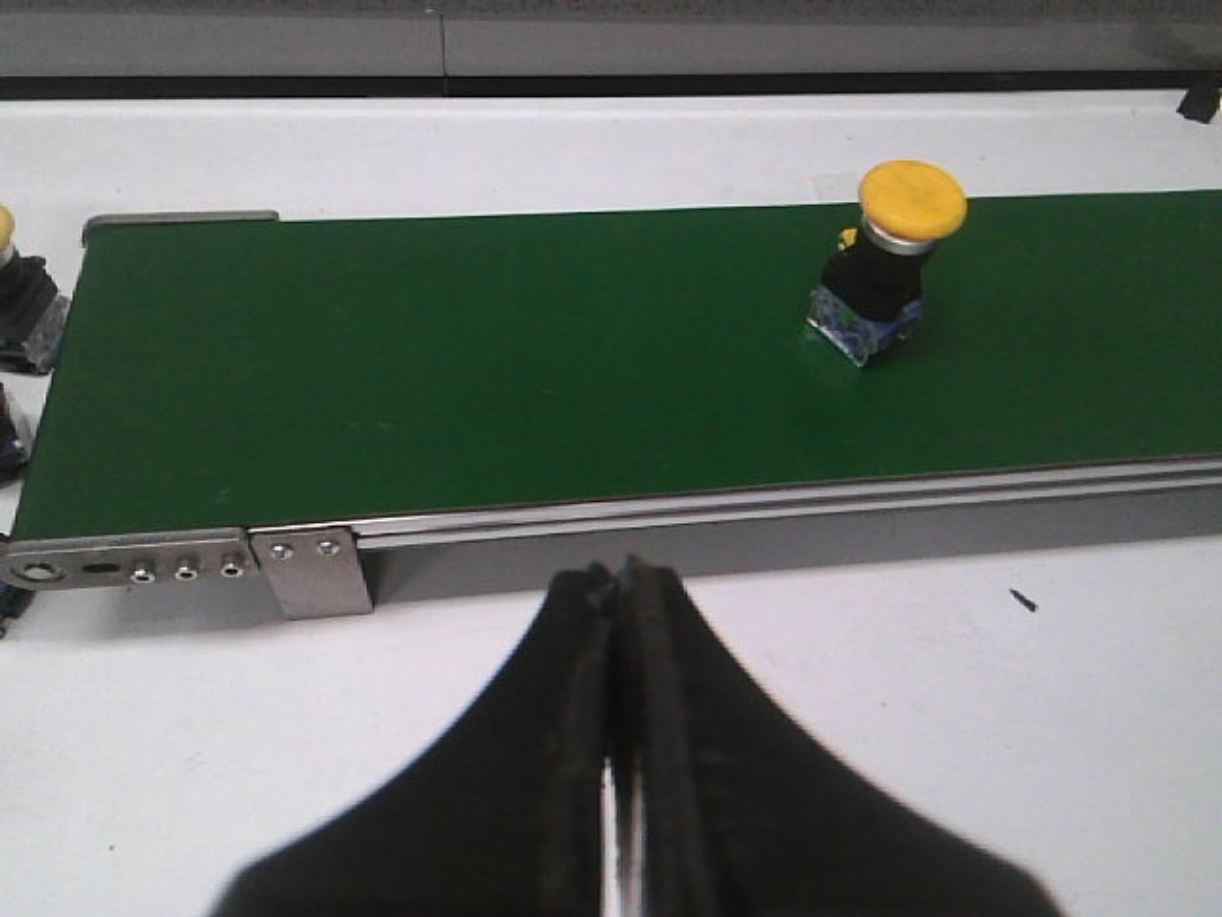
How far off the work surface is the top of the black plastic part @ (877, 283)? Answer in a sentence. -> It reaches 121 millimetres.
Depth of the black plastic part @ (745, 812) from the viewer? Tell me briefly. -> Estimated at 68 millimetres.
